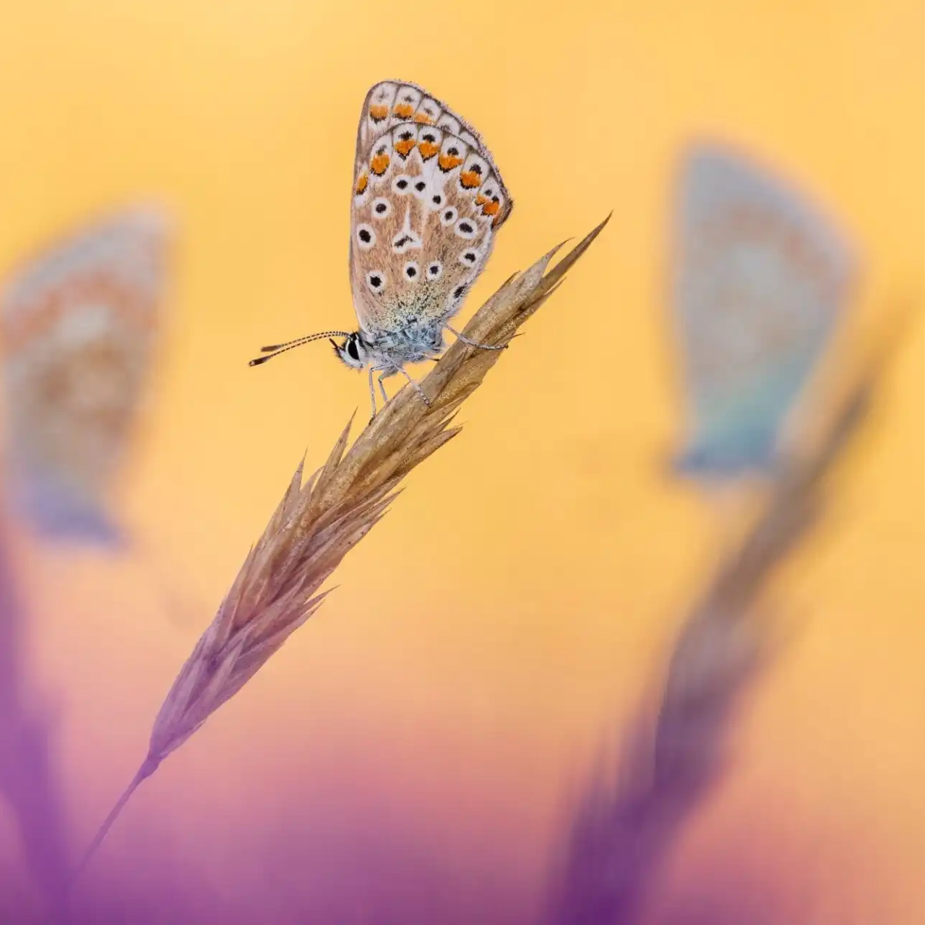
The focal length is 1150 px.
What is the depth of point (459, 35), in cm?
6.4
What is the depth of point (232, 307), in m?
0.07
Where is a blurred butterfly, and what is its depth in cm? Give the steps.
Location: (748, 306)
Edge pixels: (742, 475), (754, 164)
Size in the image = √((754 - 742)² + (475 - 164)²) = 311 px
Real size ≈ 1.8 cm
Distance from the camera = focal length × real size / size in the image = 1150 × 1.8 / 311 = 6.7 cm
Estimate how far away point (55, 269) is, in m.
0.07
